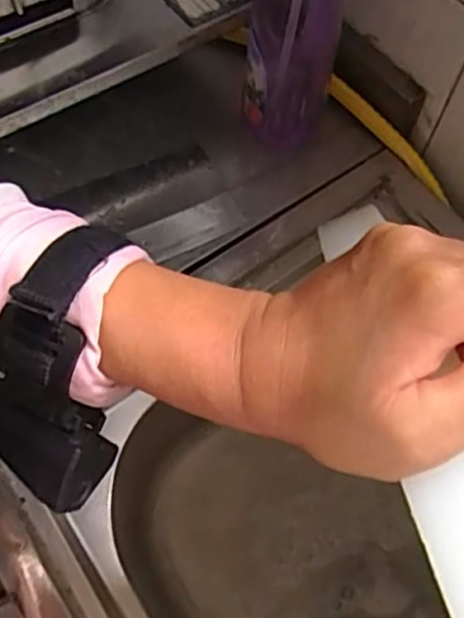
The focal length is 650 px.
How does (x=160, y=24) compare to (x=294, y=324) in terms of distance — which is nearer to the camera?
(x=294, y=324)

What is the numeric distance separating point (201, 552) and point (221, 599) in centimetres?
4.0

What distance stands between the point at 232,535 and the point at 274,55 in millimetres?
413

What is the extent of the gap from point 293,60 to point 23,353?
35.9 cm

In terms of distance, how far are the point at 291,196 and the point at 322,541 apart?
1.006ft

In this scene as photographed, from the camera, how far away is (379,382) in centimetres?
19.6

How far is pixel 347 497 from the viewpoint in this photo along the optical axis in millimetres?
622

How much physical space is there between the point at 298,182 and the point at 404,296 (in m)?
0.37

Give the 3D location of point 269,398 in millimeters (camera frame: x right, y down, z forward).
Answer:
(13, 29, 228)

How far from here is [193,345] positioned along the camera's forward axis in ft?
0.79

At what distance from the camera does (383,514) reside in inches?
24.11

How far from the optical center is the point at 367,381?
19.8 cm

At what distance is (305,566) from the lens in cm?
59.8

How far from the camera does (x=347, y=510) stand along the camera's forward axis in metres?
0.62

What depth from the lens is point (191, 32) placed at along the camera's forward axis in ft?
1.60

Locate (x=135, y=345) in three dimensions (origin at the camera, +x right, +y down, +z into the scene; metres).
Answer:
(-0.036, 0.012, 0.244)

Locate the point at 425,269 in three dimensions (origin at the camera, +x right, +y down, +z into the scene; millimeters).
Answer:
(59, -13, 197)

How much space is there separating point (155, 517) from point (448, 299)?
473mm

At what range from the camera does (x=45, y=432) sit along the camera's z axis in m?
0.27
